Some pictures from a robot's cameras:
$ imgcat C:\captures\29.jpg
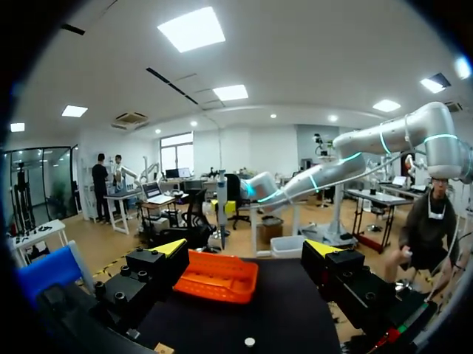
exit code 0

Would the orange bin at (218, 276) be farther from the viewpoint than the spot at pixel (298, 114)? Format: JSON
{"value": false}

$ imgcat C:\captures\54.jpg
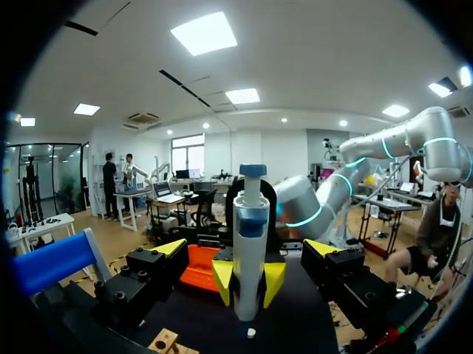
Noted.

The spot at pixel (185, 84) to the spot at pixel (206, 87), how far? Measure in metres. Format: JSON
{"value_m": 0.41}

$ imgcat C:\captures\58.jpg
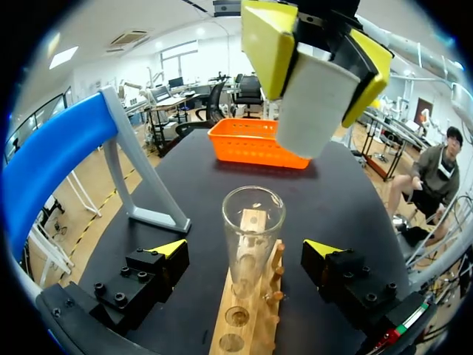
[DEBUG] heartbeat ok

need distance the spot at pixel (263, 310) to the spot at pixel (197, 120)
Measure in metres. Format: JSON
{"value_m": 3.54}

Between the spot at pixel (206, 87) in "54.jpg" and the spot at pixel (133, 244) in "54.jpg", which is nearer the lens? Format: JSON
{"value": "spot at pixel (133, 244) in \"54.jpg\""}

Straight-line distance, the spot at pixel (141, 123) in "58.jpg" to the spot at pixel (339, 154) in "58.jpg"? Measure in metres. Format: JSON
{"value_m": 4.92}

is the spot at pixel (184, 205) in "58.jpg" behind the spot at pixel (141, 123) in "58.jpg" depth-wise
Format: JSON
{"value": false}

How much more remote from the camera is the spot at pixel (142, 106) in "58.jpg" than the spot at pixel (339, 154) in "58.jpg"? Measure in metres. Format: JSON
{"value_m": 1.73}

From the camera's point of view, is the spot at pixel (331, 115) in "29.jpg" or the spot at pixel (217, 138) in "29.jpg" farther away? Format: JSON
{"value": "spot at pixel (217, 138) in \"29.jpg\""}

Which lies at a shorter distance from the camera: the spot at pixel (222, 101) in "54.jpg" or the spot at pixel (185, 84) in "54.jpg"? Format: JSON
{"value": "spot at pixel (185, 84) in \"54.jpg\""}

